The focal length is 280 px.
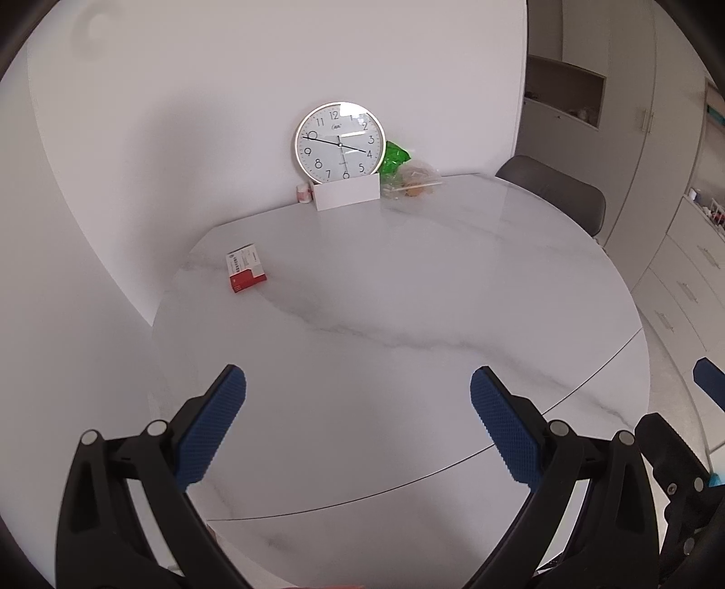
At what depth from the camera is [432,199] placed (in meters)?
0.793

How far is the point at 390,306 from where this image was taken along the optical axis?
0.536 metres

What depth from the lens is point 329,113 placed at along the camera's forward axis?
654 mm

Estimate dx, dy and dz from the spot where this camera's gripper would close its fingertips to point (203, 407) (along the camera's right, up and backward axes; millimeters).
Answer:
(-53, -4, 50)

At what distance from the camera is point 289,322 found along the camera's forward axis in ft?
1.717

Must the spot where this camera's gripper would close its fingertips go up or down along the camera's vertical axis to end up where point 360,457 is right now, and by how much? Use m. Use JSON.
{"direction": "down", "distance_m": 0.199}

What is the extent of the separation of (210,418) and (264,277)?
1.799ft

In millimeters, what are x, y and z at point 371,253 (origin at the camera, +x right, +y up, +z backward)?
(31, 97, -641)

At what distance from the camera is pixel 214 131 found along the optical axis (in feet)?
1.898

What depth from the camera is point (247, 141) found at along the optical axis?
2.089 ft

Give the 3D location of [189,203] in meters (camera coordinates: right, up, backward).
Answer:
(-0.500, 0.272, -0.692)

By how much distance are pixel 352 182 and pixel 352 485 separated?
2.363 ft

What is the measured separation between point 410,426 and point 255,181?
2.414 ft

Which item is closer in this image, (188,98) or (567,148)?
(188,98)

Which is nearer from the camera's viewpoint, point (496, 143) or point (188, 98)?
point (188, 98)

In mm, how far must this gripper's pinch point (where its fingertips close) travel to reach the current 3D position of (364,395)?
316

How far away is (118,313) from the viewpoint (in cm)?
68.0

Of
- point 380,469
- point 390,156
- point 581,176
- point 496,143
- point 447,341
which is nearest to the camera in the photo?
point 380,469

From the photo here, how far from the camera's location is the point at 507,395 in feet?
0.284

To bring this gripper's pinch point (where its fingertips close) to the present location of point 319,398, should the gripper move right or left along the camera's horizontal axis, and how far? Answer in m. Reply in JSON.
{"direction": "left", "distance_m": 0.061}

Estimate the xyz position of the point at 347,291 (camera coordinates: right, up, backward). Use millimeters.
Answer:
(-22, 8, -568)

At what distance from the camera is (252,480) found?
1.081 ft

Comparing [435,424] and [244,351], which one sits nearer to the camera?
[435,424]

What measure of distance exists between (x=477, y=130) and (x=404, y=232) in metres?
0.548

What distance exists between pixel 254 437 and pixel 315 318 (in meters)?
0.247

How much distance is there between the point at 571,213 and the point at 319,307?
95.1 cm

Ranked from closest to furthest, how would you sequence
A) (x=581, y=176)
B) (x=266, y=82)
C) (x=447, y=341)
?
(x=447, y=341) < (x=266, y=82) < (x=581, y=176)
